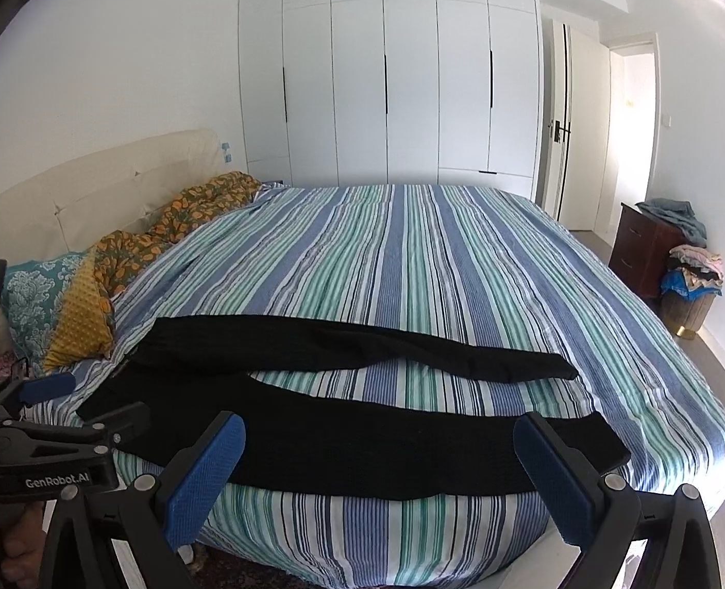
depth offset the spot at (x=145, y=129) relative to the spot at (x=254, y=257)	21cm
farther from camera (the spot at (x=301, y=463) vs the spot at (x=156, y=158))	the spot at (x=156, y=158)
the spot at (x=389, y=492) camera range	31cm
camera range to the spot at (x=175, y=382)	50cm
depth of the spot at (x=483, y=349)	52cm
